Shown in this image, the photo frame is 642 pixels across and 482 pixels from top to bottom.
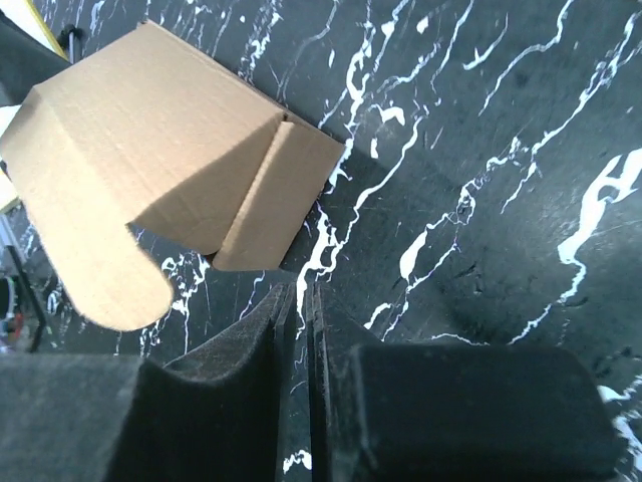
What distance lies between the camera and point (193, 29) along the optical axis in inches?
13.28

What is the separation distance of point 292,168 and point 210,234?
5.5 centimetres

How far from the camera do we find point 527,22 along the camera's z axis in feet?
0.577

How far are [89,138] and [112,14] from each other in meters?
0.318

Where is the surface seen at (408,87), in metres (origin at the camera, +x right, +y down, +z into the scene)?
(0.046, -0.084, 0.210)

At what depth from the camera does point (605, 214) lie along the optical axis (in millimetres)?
154

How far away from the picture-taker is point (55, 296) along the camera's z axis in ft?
1.626

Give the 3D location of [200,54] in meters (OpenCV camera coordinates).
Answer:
(-0.075, -0.117, 0.242)

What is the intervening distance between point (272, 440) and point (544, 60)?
0.184 meters

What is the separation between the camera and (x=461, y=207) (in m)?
0.190

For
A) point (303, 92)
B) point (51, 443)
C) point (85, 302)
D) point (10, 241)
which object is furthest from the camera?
point (10, 241)

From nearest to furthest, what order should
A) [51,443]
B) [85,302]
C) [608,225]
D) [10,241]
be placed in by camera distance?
[51,443], [608,225], [85,302], [10,241]

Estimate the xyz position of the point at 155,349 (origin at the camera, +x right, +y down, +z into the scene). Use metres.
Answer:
(-0.146, 0.093, 0.347)

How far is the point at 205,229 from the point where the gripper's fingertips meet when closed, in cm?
7.3

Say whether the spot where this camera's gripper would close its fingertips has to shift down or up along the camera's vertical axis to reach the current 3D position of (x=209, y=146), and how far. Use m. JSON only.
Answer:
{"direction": "up", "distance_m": 0.064}

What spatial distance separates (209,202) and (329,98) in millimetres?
105

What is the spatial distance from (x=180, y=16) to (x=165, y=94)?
18.2cm

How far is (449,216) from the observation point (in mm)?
193

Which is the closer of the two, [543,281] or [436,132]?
[543,281]

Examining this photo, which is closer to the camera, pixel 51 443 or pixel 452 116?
pixel 51 443

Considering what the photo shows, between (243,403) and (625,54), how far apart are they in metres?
0.188

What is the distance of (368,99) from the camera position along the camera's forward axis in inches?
8.86

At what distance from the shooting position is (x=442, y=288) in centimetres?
19.3

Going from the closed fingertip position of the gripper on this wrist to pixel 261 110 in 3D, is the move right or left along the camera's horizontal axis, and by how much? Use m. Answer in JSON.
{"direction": "left", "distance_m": 0.022}

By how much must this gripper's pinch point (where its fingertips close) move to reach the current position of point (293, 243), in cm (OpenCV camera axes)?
(-1.0, -1.8, 10.5)

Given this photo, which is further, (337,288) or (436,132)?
(337,288)

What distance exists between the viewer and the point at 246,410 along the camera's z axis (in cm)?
6.6
